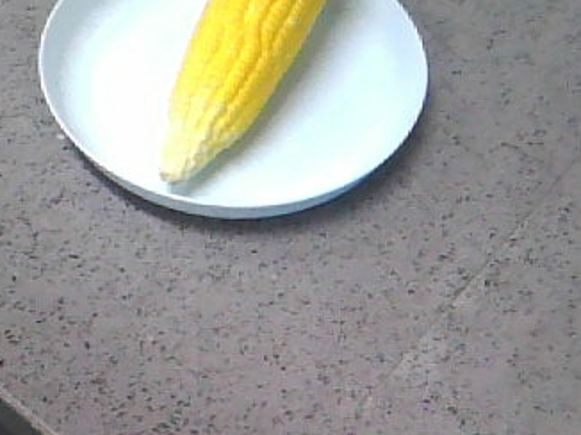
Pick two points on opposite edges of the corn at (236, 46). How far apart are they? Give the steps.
True span ≈ 4.5 cm
Edges: (198, 25), (284, 72)
Apparent span = sqrt((284 - 198)^2 + (72 - 25)^2) = 98 px
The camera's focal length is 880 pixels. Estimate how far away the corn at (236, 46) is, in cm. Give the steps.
Distance from the camera = focal length * true span / apparent span = 880 * 4.5 / 98 = 40.4 cm
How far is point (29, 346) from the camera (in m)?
0.36
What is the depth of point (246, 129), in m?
0.42
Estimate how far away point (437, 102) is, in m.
0.44
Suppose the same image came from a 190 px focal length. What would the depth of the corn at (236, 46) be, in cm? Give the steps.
Distance from the camera = focal length * true span / apparent span = 190 * 4.5 / 98 = 8.7 cm
